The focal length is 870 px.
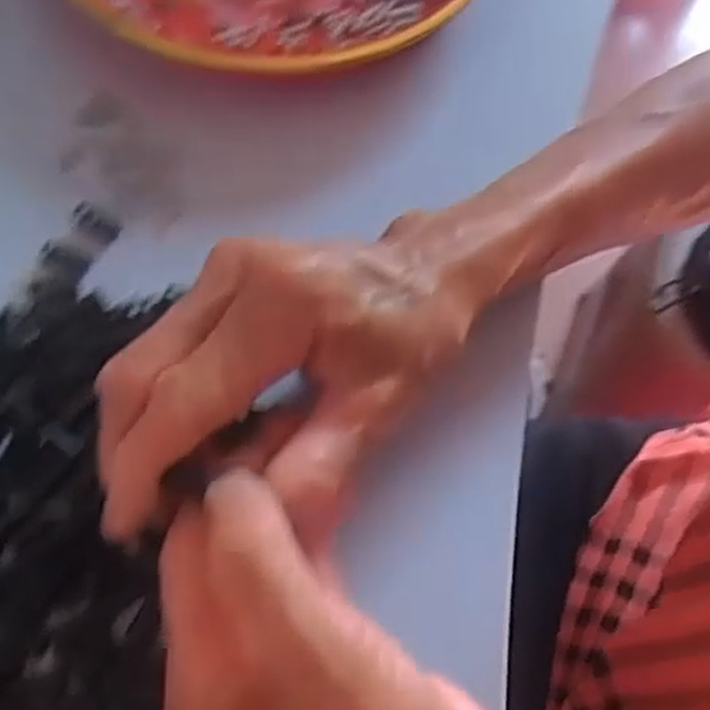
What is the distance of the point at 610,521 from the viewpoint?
43.3 cm

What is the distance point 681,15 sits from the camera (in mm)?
1463

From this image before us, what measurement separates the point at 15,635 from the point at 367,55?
0.850ft

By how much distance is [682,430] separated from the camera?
18.27 inches

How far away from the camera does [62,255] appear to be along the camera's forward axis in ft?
1.13

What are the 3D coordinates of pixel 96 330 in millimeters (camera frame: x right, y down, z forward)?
(-97, -9, 325)

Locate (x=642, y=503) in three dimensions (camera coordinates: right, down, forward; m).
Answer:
(0.143, 0.074, 0.432)

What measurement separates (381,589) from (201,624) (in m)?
0.10

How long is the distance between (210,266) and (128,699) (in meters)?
0.14

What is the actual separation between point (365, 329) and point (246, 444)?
4.8 centimetres

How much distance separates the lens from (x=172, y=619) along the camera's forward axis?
0.23 meters

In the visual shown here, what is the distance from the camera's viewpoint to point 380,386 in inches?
10.07

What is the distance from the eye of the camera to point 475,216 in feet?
0.99

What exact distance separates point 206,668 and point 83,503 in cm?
10.4

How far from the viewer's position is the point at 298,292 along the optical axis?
0.788ft

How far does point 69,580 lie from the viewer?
0.29m

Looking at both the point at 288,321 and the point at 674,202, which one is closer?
the point at 288,321

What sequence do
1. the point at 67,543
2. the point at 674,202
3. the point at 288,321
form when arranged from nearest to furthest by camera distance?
the point at 288,321 → the point at 67,543 → the point at 674,202

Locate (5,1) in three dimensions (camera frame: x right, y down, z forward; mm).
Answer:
(-176, -177, 440)

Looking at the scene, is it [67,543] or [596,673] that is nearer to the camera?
[67,543]

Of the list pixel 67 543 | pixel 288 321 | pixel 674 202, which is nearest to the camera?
pixel 288 321

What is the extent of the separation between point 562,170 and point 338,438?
5.66 inches
